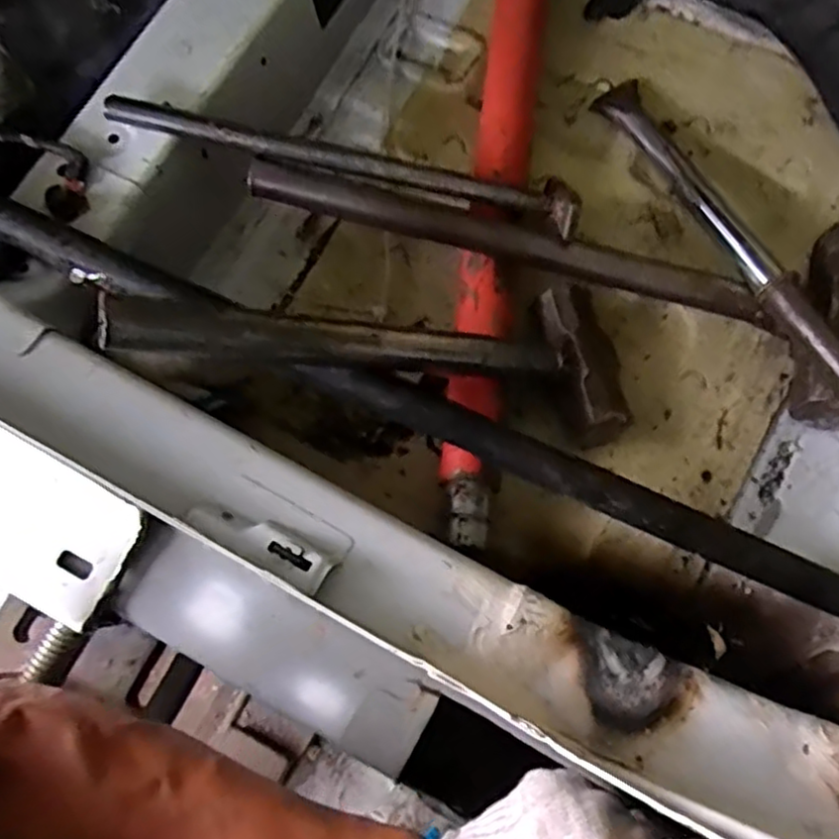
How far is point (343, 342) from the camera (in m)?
0.387
